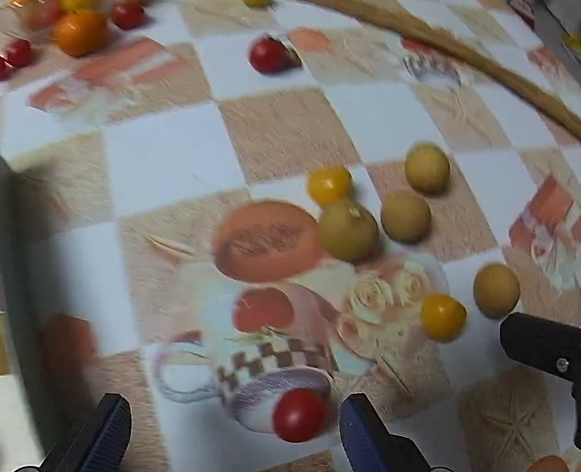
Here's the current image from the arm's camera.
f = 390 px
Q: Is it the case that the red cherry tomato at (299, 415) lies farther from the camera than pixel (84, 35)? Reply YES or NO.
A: NO
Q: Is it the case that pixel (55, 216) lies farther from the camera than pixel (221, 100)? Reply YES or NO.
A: NO
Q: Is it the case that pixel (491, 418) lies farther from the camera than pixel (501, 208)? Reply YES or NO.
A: NO
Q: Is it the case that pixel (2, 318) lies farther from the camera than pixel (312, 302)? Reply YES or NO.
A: NO
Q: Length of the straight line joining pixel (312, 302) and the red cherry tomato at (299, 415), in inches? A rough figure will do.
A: 2 inches
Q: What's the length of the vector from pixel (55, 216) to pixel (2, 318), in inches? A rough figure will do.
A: 3 inches
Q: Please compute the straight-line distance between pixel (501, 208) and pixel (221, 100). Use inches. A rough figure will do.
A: 7 inches
